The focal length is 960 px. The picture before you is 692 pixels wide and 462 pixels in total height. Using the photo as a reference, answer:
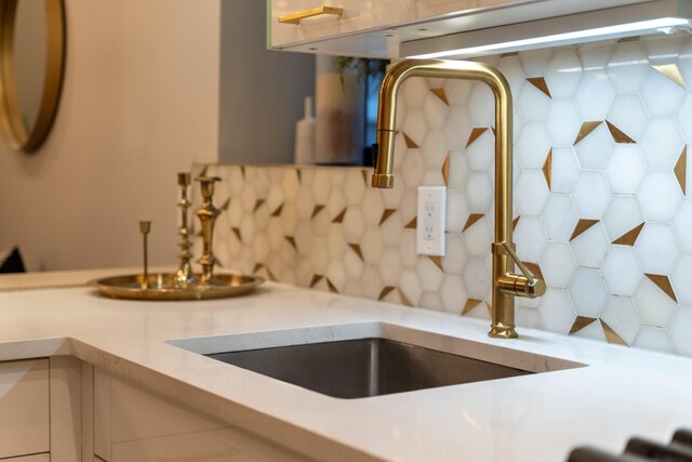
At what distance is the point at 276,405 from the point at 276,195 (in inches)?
46.1

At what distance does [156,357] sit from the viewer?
1287 millimetres

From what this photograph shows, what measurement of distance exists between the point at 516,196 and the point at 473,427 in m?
0.68

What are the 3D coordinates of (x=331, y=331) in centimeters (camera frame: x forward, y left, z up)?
(158, 2, -17)

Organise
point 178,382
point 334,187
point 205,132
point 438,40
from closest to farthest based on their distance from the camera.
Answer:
1. point 178,382
2. point 438,40
3. point 334,187
4. point 205,132

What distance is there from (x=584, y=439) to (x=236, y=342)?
2.27 ft

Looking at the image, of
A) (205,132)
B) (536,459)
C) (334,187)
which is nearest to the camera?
(536,459)

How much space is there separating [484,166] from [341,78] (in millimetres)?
636

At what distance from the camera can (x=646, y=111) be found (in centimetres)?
134

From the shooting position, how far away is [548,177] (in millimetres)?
1500

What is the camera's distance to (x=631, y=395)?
43.2 inches

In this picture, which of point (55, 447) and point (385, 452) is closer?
point (385, 452)

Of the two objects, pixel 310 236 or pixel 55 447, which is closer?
pixel 55 447

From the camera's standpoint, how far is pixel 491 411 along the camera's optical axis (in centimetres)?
100

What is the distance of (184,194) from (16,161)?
190cm

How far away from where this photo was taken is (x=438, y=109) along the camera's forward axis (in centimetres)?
171

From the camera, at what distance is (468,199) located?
5.41 feet

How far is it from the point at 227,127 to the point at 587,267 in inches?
45.4

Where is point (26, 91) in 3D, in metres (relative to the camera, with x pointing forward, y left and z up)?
(3.67, 1.23, 0.54)

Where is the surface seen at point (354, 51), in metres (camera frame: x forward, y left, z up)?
(1.56, -0.01, 0.29)

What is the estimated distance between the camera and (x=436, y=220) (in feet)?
5.59

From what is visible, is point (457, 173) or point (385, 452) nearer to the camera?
point (385, 452)

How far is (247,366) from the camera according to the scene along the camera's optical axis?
148 cm
